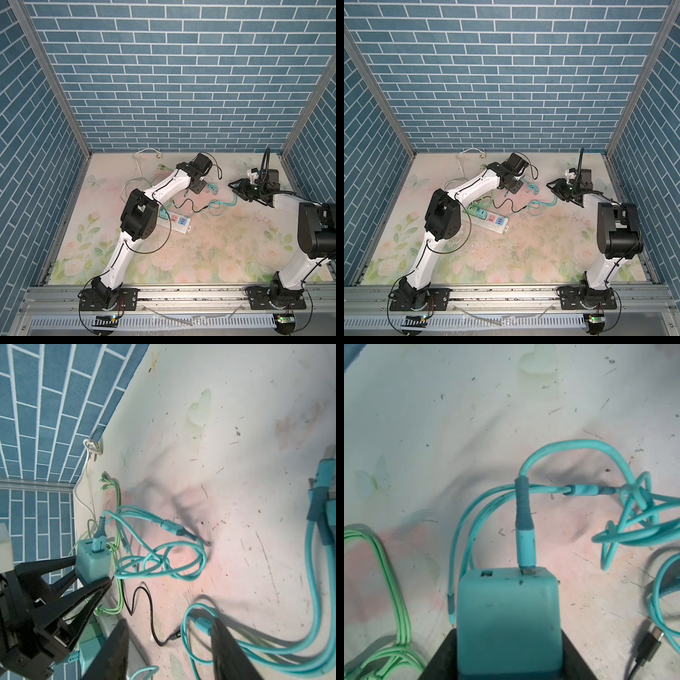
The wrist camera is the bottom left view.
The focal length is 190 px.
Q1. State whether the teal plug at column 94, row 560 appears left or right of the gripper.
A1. left

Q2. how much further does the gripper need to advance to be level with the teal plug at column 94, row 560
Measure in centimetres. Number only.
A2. 10.4

